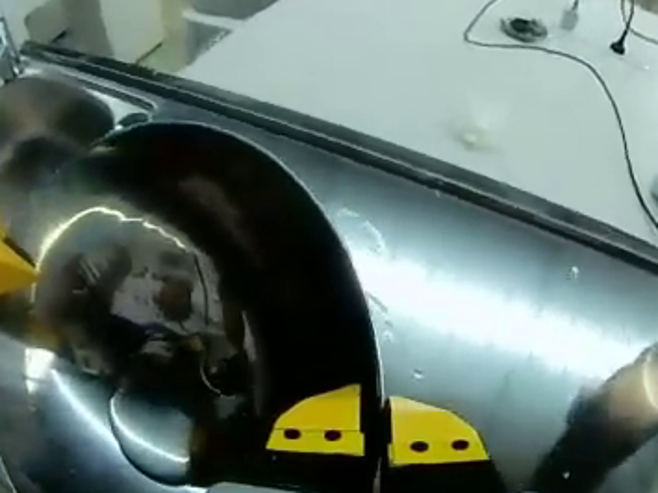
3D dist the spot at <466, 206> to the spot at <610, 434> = 21.7 centimeters
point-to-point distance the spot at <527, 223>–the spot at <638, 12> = 115.5 centimeters
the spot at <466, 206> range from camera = 30.6 centimeters
